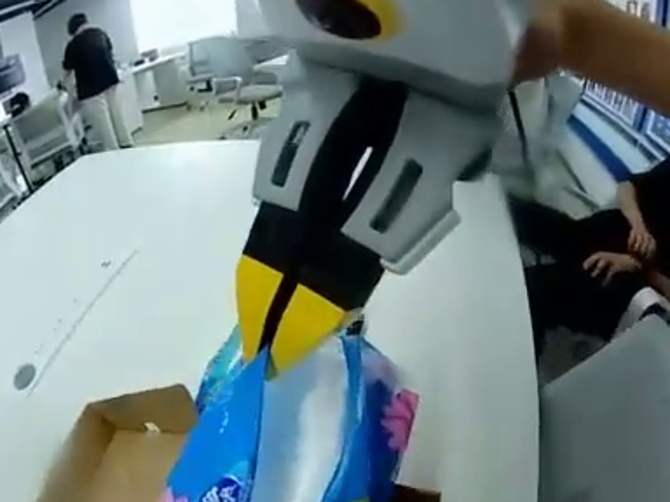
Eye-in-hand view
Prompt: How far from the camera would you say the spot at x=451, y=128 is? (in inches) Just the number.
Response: 4.3

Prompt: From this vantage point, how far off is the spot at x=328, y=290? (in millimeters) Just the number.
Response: 126

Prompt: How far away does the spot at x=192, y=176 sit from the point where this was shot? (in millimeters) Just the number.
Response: 707

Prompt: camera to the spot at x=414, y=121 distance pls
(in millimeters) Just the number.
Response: 114

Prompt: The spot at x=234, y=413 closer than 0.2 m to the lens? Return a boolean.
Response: True

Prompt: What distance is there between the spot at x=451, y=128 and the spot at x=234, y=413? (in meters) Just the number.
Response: 0.126

